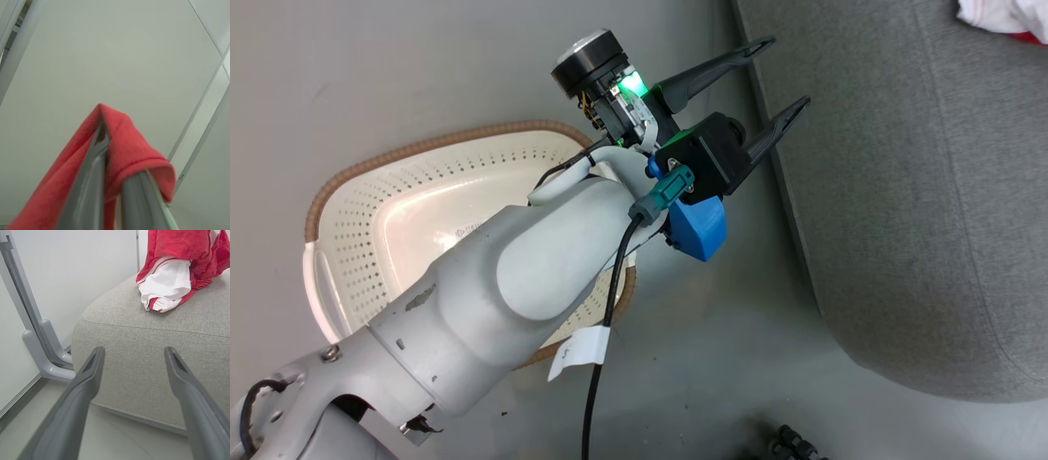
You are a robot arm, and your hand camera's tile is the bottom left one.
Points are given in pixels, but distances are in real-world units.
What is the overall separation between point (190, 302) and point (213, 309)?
0.044 metres

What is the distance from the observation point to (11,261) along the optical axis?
1.519 feet

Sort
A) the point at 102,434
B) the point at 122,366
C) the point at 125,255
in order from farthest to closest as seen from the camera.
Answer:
the point at 125,255 > the point at 102,434 > the point at 122,366

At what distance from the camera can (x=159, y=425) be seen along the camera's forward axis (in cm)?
36.6

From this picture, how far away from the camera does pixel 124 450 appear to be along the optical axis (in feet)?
1.372

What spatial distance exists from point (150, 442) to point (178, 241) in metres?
0.484

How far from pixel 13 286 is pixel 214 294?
0.531m

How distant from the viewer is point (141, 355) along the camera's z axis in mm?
269

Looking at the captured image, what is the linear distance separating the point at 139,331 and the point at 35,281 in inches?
17.53

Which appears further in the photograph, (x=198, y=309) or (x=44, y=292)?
(x=44, y=292)

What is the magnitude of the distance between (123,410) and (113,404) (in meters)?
0.028

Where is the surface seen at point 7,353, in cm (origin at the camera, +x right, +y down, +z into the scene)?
(-30.8, 2.5, 49.4)

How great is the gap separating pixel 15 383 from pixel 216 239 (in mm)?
646

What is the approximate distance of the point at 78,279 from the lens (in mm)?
721

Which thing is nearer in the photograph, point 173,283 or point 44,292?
point 173,283

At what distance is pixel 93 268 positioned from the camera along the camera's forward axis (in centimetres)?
81.4

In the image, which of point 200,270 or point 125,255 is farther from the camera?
point 125,255

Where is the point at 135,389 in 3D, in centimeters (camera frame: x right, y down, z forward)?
(4.2, 8.8, 30.9)

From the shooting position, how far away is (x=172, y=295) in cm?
26.0

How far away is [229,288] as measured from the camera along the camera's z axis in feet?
0.920

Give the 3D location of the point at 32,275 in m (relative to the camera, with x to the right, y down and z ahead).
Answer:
(-0.262, -0.224, 0.525)

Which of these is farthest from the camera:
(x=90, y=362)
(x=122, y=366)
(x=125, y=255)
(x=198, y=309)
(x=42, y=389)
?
(x=125, y=255)

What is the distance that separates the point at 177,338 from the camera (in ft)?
0.783
